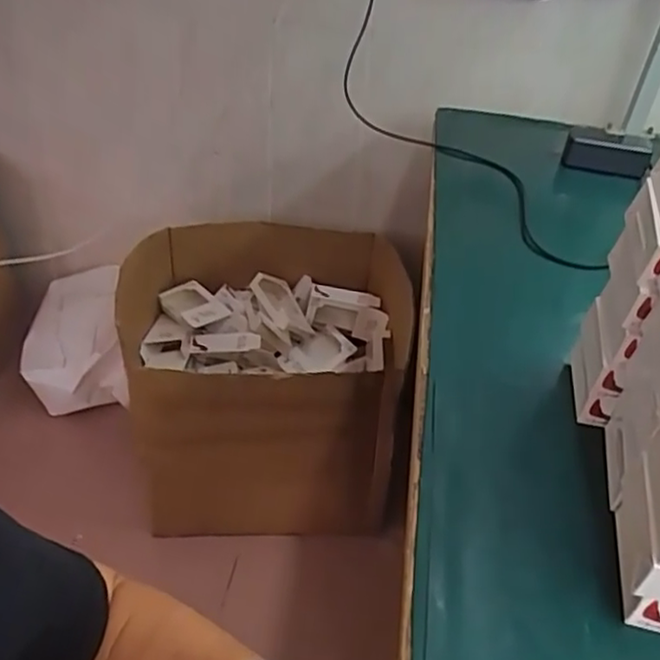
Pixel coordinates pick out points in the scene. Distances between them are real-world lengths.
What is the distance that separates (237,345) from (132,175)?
56.7 centimetres

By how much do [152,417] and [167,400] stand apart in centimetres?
5.0

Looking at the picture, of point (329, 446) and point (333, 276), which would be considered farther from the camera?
point (333, 276)

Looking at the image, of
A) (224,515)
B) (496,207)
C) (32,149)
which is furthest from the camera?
(32,149)

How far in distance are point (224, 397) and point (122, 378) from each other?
0.48 metres

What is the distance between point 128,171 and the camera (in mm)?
1623

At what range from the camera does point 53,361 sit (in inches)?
59.52

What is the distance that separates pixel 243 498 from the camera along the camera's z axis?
126.4 cm

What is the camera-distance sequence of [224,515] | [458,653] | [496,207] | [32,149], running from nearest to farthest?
1. [458,653]
2. [496,207]
3. [224,515]
4. [32,149]

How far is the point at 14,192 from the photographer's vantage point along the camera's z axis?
1660mm

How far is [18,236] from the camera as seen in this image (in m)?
1.67

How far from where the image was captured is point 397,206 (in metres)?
1.44

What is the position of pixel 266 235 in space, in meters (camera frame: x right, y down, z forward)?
(-0.142, -0.211, 1.451)

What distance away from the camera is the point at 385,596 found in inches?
67.24

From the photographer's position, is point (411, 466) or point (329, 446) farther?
point (329, 446)

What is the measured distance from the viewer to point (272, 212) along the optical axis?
62.74 inches

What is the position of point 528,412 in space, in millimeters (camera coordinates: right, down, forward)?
(197, 82, 646)

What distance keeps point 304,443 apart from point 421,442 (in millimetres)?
578

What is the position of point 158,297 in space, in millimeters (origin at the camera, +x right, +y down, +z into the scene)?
(-386, -73, 1473)

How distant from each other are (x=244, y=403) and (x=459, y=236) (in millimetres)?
481

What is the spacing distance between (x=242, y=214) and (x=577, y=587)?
130.9cm

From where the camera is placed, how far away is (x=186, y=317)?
1395mm

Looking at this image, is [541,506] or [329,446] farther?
[329,446]
